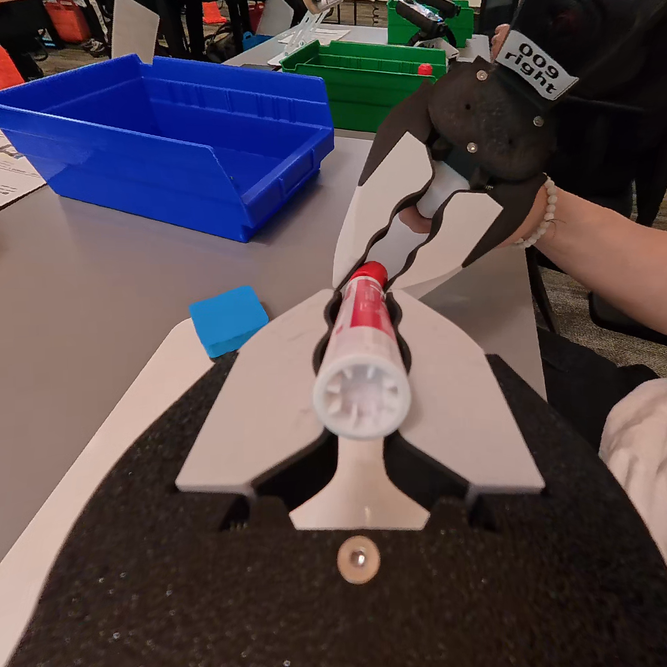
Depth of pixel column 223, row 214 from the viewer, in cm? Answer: Approximately 34 cm.
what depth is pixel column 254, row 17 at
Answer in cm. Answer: Approximately 351 cm.
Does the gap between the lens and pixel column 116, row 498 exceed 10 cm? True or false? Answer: False.
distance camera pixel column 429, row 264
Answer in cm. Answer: Approximately 18 cm.
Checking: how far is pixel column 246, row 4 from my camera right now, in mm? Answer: Approximately 3225 mm.
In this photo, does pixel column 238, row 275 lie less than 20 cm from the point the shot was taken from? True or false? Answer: False.
